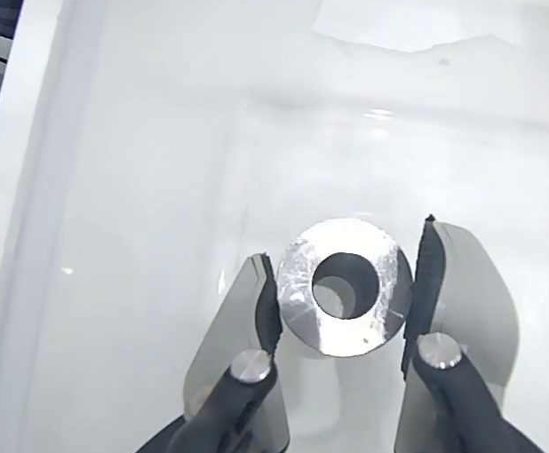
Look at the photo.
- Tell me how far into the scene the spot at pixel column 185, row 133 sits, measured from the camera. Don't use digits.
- six inches
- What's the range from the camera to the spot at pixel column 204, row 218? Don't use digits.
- seven inches
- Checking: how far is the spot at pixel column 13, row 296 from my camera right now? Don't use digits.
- three inches
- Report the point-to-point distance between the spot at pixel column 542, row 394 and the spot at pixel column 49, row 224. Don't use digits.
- seven inches
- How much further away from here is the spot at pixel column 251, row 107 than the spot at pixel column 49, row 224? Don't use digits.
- four inches
